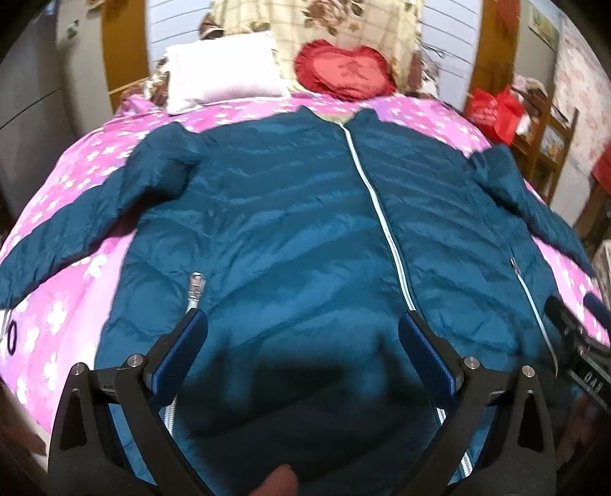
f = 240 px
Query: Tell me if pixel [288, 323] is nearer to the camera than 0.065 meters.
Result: no
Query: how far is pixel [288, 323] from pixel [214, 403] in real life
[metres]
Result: approx. 0.076 meters
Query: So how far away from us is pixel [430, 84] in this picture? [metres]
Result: approx. 0.881 meters
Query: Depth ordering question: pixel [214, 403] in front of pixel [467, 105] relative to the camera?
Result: yes
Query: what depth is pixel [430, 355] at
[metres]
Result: approx. 0.076 meters
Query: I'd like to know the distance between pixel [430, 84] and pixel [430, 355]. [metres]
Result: approx. 1.375 meters
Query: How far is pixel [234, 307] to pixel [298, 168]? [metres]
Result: approx. 0.211 meters
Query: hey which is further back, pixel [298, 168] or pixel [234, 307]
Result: pixel [298, 168]
